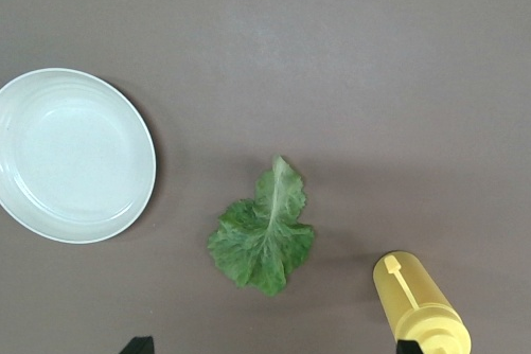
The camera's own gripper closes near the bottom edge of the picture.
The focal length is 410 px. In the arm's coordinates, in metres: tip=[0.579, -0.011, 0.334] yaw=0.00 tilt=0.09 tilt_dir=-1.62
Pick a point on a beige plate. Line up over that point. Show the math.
Beige plate: pixel (66, 156)
Spot straight below the gripper: (295, 196)
Gap right in the picture: about -0.268 m
Gap up in the picture: about 0.049 m
Picture right, in the arm's axes = (cos(yaw), sin(yaw)) = (cos(0.00), sin(0.00)) = (1.000, 0.000)
Picture up, in the arm's axes = (-sin(yaw), cos(yaw)) = (0.000, 1.000)
Move = gap right * picture right + gap up * picture up = -0.268 * (1.000, 0.000) + 0.049 * (0.000, 1.000) = (-0.268, 0.049) m
Goal = tip + move = (0.579, -0.011) + (-0.268, 0.049) = (0.311, 0.038) m
Distance to move = sqrt((-0.268)^2 + 0.049^2) = 0.272 m
Lined up to begin with (within 0.02 m)? 0.272 >= 0.02, so no
